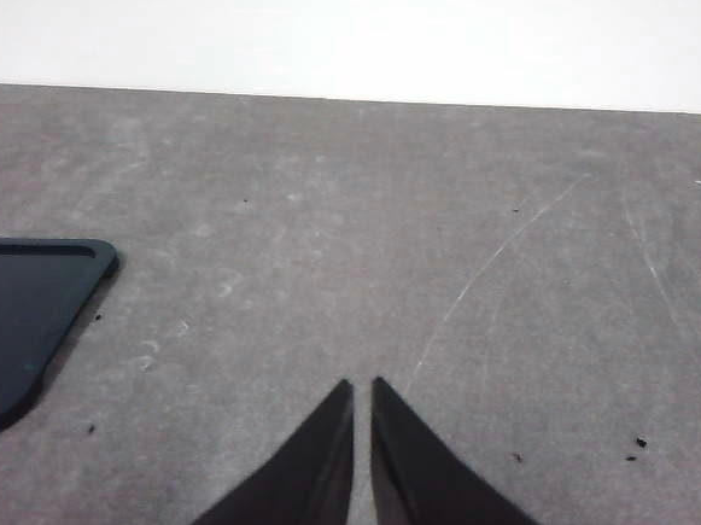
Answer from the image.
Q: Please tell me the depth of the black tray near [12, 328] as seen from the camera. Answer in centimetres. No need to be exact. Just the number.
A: 30
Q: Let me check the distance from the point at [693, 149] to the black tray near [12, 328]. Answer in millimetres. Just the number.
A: 664
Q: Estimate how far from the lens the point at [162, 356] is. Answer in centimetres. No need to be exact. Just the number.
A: 30
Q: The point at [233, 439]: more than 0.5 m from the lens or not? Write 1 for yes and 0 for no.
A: 0
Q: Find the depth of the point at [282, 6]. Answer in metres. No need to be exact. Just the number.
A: 0.65
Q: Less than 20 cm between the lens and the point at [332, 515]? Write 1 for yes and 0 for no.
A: 1
